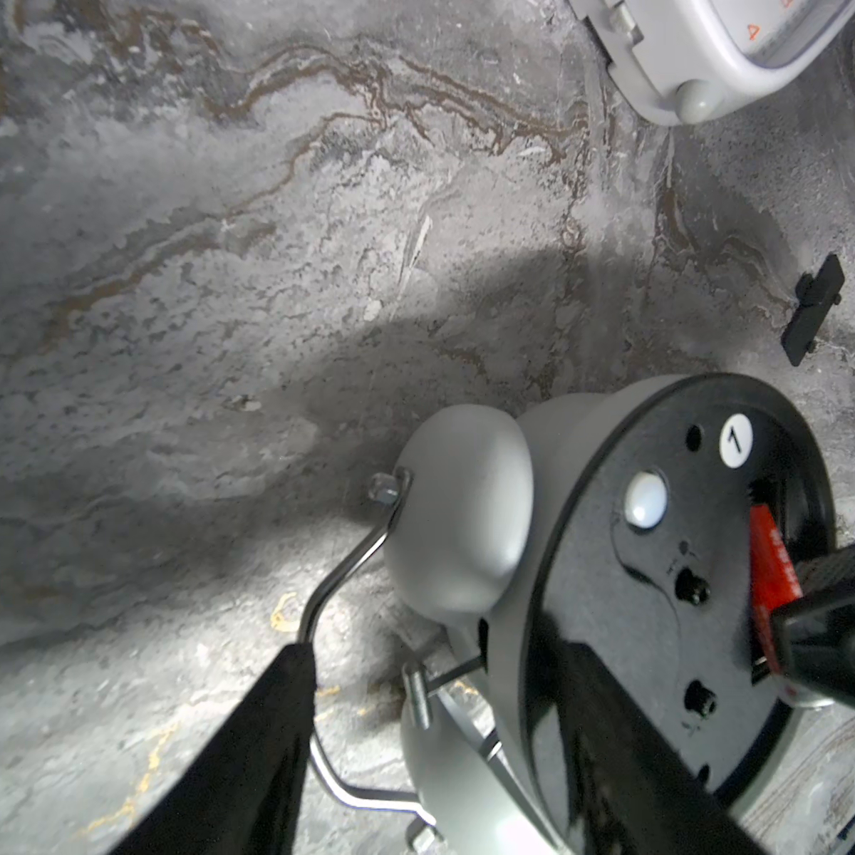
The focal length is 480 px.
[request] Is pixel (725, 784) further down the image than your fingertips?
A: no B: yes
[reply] B
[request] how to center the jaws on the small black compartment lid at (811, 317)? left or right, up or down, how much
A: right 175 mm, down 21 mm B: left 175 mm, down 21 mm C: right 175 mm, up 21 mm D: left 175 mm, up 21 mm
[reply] C
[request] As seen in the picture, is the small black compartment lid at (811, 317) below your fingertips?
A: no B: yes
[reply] A
